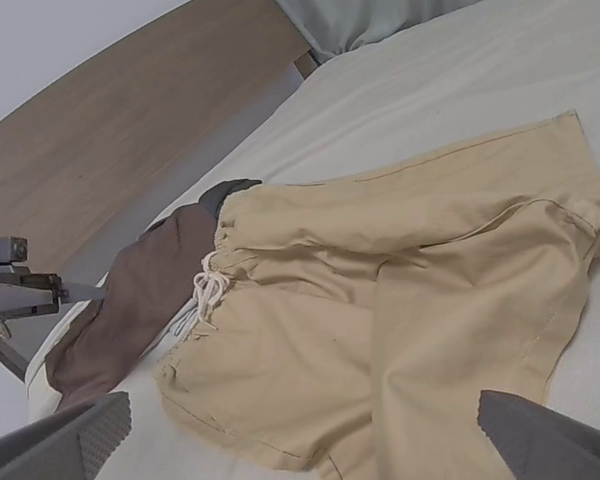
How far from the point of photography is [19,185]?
82.3 cm

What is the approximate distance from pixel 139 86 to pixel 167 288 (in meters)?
0.762

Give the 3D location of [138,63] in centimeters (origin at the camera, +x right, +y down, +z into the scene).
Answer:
(-49.4, -52.6, 101.1)

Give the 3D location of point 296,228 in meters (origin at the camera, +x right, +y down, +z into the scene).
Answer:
(-0.003, -0.010, 0.341)

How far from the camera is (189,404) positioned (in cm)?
34.5

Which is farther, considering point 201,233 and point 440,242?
point 201,233

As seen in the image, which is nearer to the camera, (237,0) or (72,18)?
(72,18)

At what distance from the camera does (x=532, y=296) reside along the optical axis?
0.183 m

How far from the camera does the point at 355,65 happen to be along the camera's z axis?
1068 millimetres

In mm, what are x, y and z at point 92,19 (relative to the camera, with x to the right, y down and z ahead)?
(-658, -679, 970)

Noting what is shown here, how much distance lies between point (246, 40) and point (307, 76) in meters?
0.305

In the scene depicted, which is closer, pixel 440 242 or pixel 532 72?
pixel 440 242

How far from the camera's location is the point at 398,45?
989 millimetres

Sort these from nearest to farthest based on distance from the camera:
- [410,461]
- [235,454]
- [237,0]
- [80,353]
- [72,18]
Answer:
[410,461], [235,454], [80,353], [72,18], [237,0]

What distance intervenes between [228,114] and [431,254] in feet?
3.519

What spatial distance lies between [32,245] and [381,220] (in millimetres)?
930

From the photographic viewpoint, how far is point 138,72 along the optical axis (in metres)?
1.010

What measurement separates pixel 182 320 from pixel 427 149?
0.398 metres

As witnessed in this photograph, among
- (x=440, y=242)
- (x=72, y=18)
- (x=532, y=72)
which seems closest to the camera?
(x=440, y=242)

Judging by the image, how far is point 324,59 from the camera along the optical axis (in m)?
1.392

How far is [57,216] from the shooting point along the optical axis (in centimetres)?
87.8

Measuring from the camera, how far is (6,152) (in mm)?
802

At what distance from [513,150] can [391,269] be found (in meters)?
0.193
